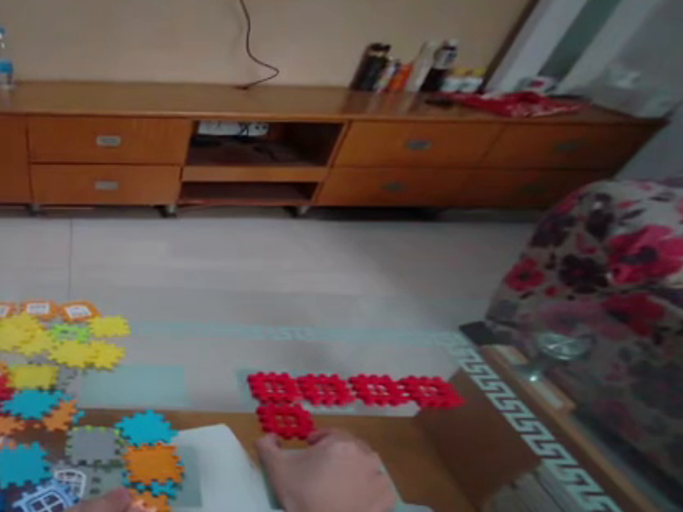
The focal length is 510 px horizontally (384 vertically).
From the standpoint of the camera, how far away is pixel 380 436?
1.026 meters

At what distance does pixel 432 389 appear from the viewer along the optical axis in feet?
2.176

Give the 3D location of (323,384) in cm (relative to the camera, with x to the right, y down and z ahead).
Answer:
(-1.1, 19.0, 61.1)

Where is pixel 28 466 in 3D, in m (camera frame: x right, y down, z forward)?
(-0.256, 0.245, 0.368)

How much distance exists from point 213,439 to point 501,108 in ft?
6.212

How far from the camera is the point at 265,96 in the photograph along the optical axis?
83.48 inches

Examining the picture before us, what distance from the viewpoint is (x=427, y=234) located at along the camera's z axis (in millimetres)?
2285

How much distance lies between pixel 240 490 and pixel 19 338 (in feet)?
1.267

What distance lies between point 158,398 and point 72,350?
0.131m

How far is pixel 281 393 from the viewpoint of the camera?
1.890ft

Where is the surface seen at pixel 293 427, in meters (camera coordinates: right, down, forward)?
(-0.036, 0.227, 0.526)

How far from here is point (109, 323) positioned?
0.612 m

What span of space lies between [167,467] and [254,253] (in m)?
1.456

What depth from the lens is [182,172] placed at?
70.73 inches

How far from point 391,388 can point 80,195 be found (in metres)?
1.485

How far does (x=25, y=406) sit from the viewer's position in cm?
41.9

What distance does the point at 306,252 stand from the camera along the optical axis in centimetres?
191.3
